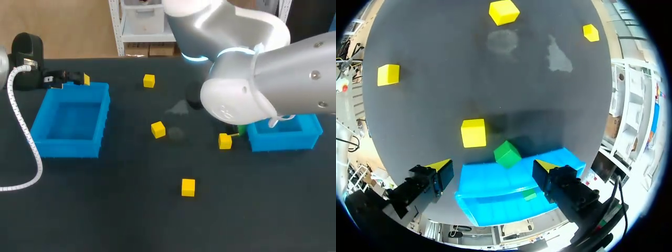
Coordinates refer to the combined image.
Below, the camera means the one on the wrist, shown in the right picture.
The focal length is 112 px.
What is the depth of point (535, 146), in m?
0.186
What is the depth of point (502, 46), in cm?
12.5
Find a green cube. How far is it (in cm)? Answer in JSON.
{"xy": [507, 153], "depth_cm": 15.0}
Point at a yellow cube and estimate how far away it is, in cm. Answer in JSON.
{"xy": [474, 133], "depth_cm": 13.0}
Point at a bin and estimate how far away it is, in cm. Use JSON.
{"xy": [509, 177], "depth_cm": 14.8}
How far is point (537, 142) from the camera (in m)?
0.184
